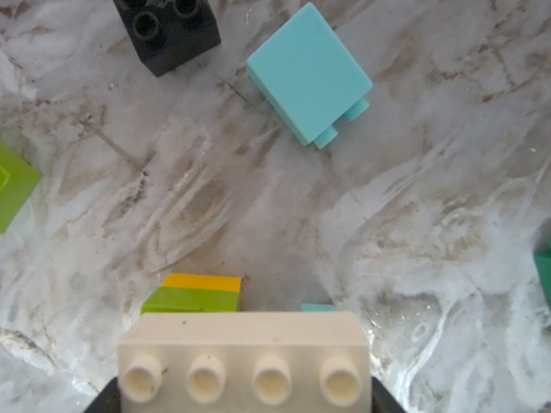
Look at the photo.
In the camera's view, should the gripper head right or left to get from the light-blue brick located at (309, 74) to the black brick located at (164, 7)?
Left.

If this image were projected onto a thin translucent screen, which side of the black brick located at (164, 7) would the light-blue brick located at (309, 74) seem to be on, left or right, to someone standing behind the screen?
Left.

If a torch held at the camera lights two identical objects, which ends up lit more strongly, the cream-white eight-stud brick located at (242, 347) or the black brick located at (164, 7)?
The cream-white eight-stud brick.

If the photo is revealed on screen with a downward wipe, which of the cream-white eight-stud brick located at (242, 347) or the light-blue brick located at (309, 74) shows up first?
The light-blue brick.

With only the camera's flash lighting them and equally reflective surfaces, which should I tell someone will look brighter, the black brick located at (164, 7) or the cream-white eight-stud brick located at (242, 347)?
The cream-white eight-stud brick.

